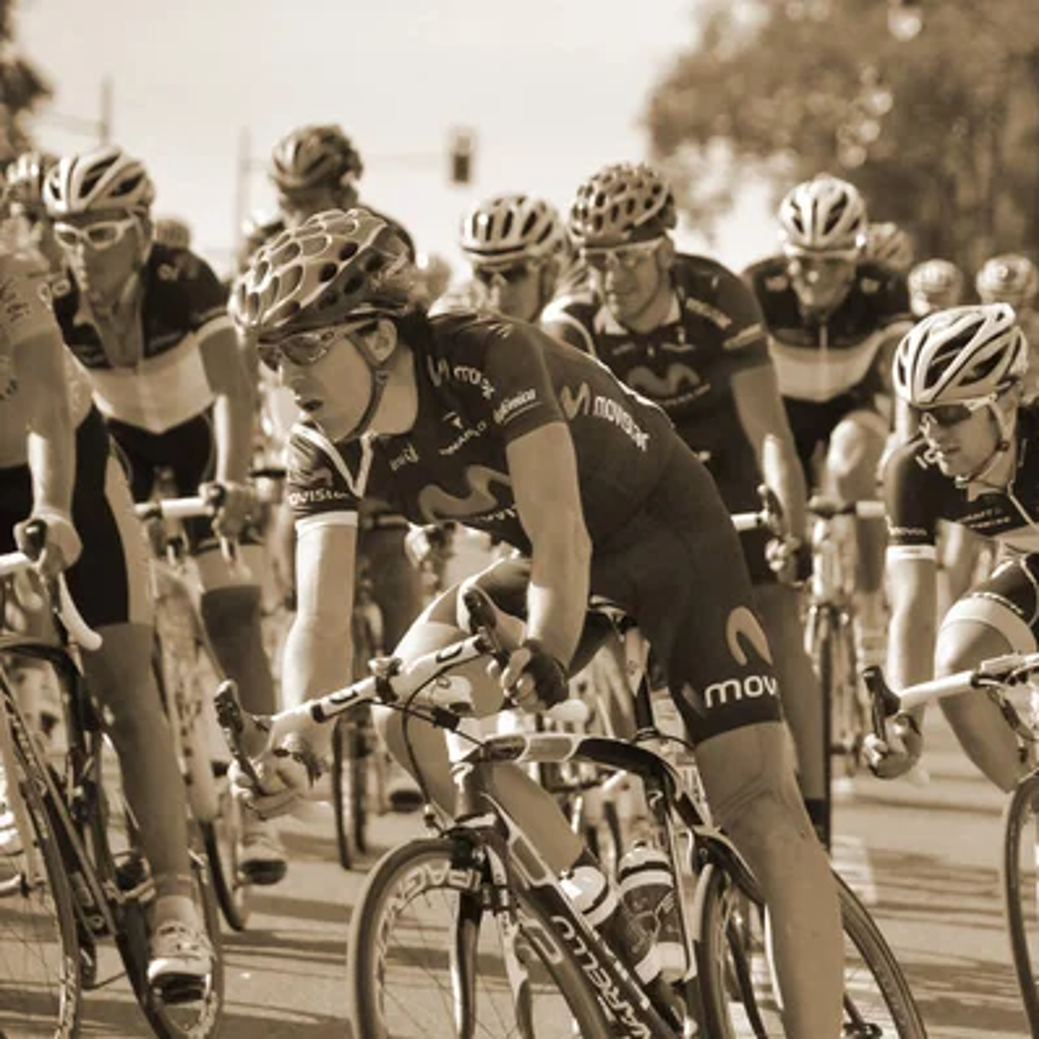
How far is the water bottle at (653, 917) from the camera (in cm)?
1277.3
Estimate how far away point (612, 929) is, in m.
12.42
